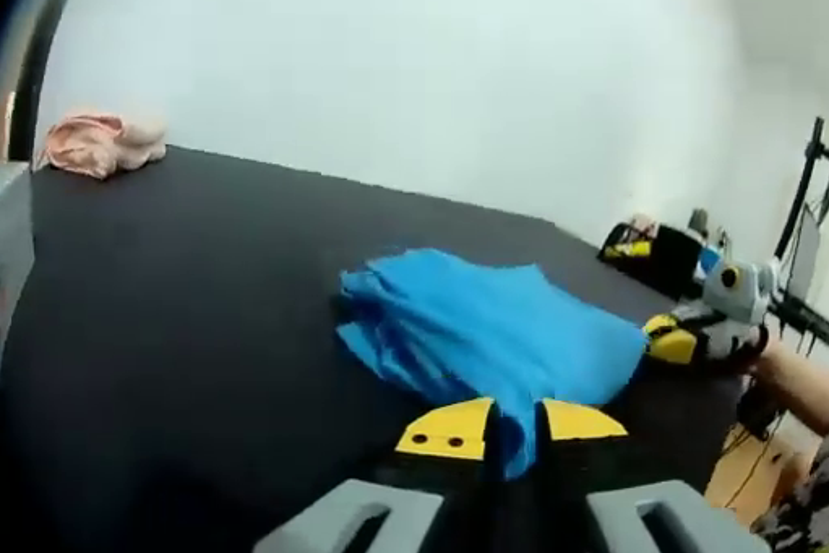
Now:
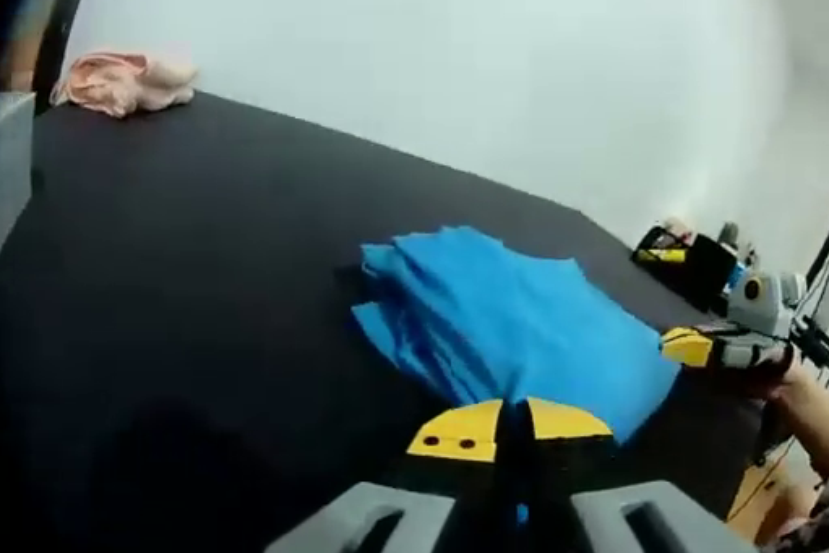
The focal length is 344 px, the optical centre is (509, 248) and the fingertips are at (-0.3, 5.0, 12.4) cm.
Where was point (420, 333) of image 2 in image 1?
[401, 343]
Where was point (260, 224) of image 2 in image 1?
[247, 266]
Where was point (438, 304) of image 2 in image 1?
[415, 317]
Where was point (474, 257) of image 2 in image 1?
[441, 273]
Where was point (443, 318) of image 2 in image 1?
[421, 330]
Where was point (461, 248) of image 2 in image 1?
[428, 267]
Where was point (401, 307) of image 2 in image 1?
[379, 322]
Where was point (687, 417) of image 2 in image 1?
[659, 396]
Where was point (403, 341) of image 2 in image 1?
[383, 351]
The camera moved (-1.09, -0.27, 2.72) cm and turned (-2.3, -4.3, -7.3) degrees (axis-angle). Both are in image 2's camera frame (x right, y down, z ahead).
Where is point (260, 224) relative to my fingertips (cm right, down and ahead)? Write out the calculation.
In image 1: (247, 266)
Lens distortion: too large to triangulate
Depth by eye ≈ 18.3 cm
Right of the camera ≈ -16.5 cm
Down from the camera ≈ -1.6 cm
Offset = (right, down, depth) - fingertips = (-16.5, -1.6, 18.3) - (-0.3, 5.0, 12.4) = (-16.2, -6.6, 5.9) cm
Between the fingers? no
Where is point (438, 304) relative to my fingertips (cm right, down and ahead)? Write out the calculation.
In image 1: (415, 317)
Lens distortion: too large to triangulate
Depth by eye ≈ 16.1 cm
Right of the camera = (x - centre x) · depth / focal length = (438 - 509) · 16.1 / 344 = -3.3 cm
Down from the camera = (y - centre y) · depth / focal length = (304 - 248) · 16.1 / 344 = 2.6 cm
Offset = (right, down, depth) - fingertips = (-3.3, 2.6, 16.1) - (-0.3, 5.0, 12.4) = (-3.0, -2.4, 3.7) cm
Between the fingers? no
